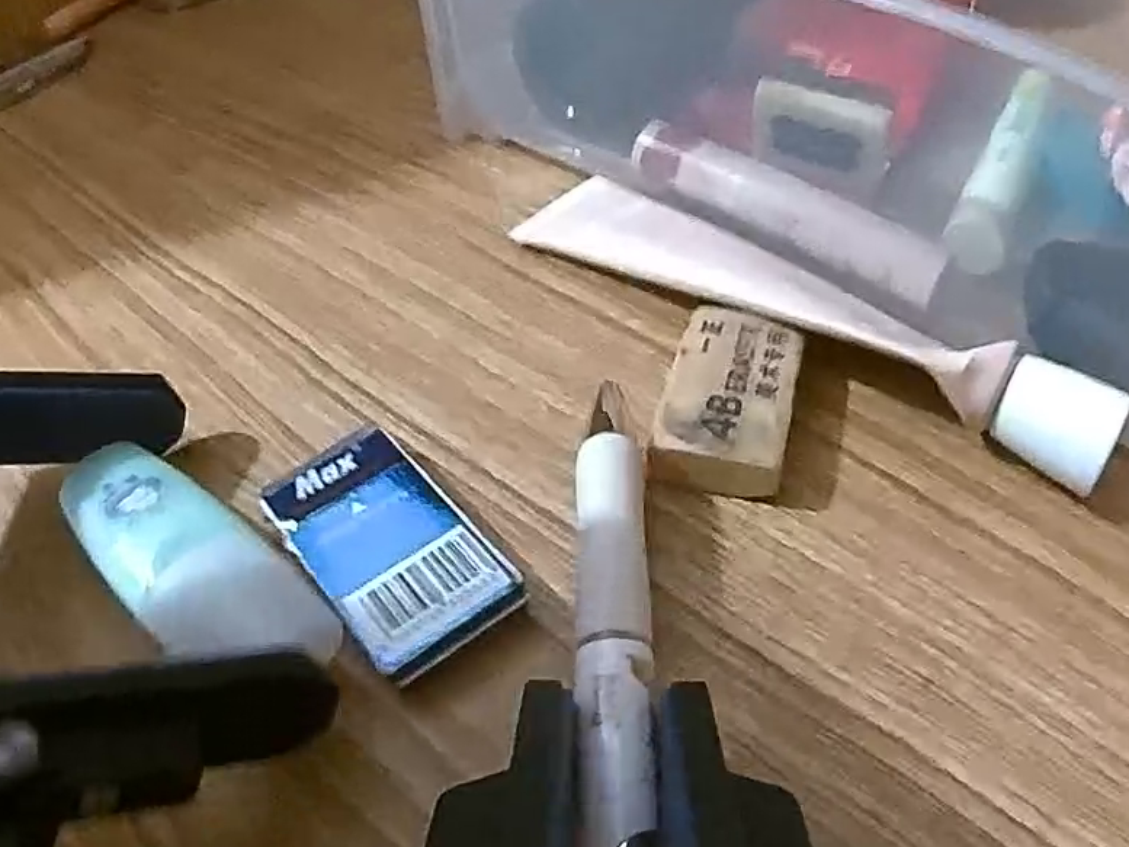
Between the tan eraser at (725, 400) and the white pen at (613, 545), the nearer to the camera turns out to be the white pen.
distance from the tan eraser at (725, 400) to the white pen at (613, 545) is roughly 4 cm
